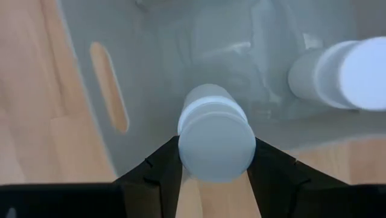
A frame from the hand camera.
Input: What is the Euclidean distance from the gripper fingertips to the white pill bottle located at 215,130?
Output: Approx. 26mm.
